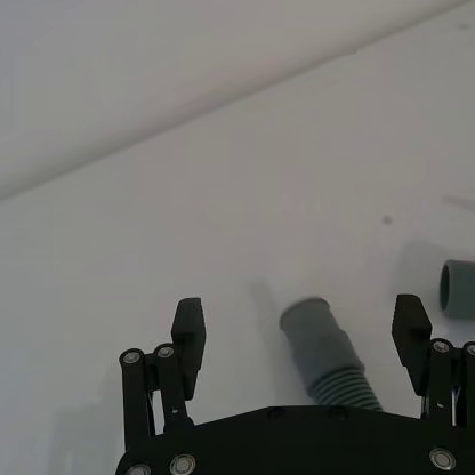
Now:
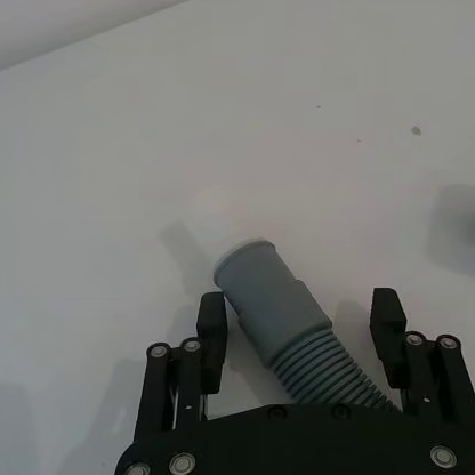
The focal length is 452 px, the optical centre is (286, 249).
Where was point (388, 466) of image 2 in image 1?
on the gripper
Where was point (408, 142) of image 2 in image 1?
[381, 238]
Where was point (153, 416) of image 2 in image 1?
on the gripper
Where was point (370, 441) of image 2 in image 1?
on the gripper
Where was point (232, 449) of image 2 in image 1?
on the gripper
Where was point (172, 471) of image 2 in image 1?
on the gripper
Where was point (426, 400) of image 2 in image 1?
on the gripper
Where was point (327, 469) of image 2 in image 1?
on the gripper
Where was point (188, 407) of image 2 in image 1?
on the gripper
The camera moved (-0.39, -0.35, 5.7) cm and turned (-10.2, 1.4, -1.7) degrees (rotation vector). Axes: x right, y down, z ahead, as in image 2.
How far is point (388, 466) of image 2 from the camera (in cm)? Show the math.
Same point in image 1: it moves with the camera, so can't triangulate
Estimated depth ≈ 8.8 cm
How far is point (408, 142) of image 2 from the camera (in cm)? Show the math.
Same point in image 1: (381, 238)
Lens distortion: small
With the camera's turn undone = (381, 238) rotated by (10.2, -1.4, 1.7) degrees = (373, 159)
Shift in x = 373 - 408 = -35 px
Pixels from centre = 373 - 286 = 87 px
Depth = (focal length · move right - pixels from centre · move ahead) / shift = (452 · (-0.39) - 87 · 5.7) / (-35) = (-176.28 - 495.9) / (-35) = -672.18 / (-35) = 19.2 cm
